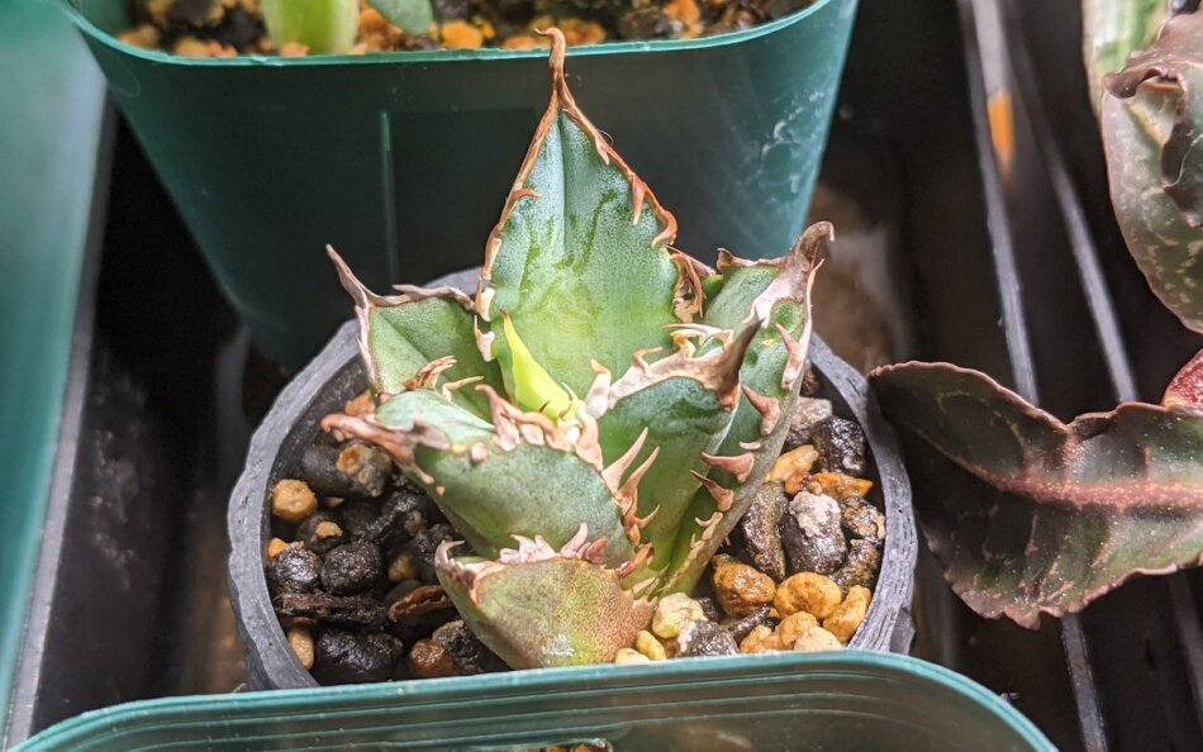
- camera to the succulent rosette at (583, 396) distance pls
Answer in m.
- I'd say 0.169 m.
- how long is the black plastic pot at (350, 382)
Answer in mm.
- It measures roughly 76 mm.
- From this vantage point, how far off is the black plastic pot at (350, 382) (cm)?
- Its depth is about 19.6 cm.
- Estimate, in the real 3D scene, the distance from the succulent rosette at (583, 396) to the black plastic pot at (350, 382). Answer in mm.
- I'd say 39 mm.
